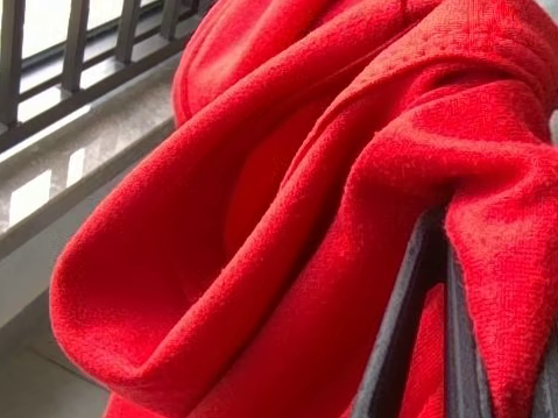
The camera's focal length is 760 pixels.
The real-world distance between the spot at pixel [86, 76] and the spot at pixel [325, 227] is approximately 1.075 m.
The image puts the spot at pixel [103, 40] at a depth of 1.205 m.
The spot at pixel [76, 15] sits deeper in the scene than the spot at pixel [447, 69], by 0.947 m.
